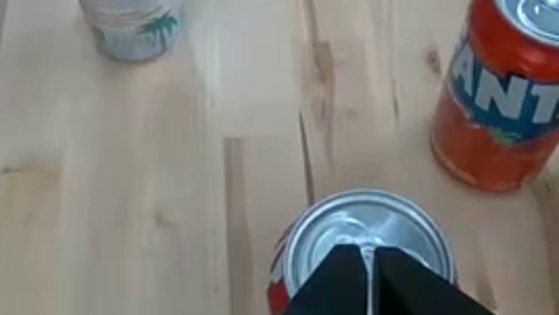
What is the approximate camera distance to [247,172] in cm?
37.1

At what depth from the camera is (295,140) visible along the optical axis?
381 mm

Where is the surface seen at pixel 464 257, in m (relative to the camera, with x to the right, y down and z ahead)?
(0.095, 0.051, 0.344)

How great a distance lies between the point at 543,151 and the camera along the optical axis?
31.9 centimetres

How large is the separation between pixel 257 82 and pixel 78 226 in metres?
0.129

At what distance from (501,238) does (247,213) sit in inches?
5.26

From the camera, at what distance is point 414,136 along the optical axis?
381 mm

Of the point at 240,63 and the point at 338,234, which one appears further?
the point at 240,63

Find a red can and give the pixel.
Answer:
(363, 236)

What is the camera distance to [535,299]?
0.332 meters

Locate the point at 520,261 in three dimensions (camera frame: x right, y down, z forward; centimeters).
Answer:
(12.4, 5.4, 34.2)

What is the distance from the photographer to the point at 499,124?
0.303 metres

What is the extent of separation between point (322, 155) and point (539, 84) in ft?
0.444

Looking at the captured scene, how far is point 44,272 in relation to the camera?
345 millimetres

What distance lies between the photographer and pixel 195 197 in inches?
14.34

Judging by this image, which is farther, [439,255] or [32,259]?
[32,259]

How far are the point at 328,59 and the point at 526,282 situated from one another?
0.561ft
